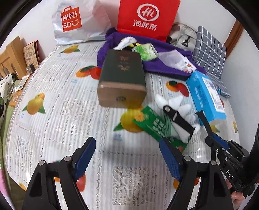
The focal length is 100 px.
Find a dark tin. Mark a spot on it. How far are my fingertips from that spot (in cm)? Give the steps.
Where the fingertips would meet: at (127, 138), depth ≈ 13.1 cm
Dark tin: at (123, 77), depth ≈ 15.4 cm
Forward = object depth - fingertip depth = 15.4 - 13.1 = 2.3 cm
Right of the fingertips ≈ -0.8 cm
Down from the fingertips ≈ -9.1 cm
Total distance = √(forward² + right² + down²) = √(2.3² + (-0.8)² + (-9.1)²) = 9.4 cm
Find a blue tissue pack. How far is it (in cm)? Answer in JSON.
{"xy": [207, 95], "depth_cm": 19.3}
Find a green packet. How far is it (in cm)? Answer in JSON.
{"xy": [154, 124], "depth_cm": 18.9}
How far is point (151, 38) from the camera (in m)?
0.331
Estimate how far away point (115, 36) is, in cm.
30.8
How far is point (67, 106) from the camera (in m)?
0.181
